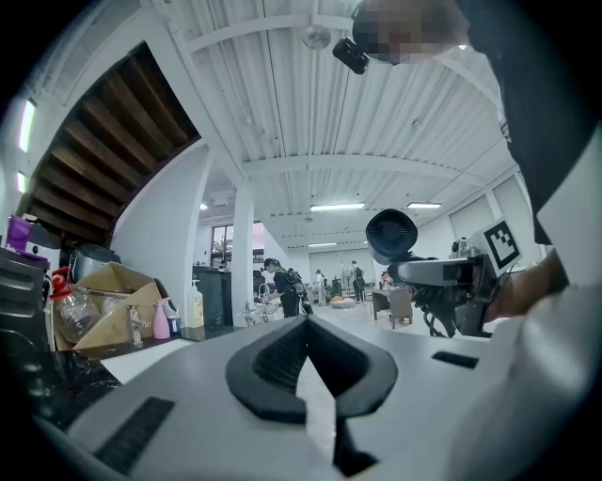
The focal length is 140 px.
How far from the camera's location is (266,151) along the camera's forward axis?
5.917 feet

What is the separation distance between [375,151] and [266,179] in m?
1.895

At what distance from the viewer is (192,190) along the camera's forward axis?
1188mm

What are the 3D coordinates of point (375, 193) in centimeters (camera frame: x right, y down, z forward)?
(171.1, -115.6, 302.4)

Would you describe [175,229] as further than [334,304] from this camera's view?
No

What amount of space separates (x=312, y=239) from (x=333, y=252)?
0.998 metres

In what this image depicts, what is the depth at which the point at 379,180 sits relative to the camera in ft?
8.356

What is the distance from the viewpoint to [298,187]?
2679 mm

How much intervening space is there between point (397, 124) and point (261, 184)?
2372 mm

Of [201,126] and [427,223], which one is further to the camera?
[427,223]

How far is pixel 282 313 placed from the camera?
173.2 cm

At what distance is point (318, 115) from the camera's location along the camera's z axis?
1327 millimetres

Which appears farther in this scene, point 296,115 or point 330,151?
point 330,151

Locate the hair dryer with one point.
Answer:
(391, 233)

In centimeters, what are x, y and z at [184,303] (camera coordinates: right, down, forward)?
(-96.9, 50.2, 91.2)

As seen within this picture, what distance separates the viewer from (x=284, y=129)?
1489 mm

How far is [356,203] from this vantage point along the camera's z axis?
9.159ft

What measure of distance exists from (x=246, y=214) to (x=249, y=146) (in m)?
0.991
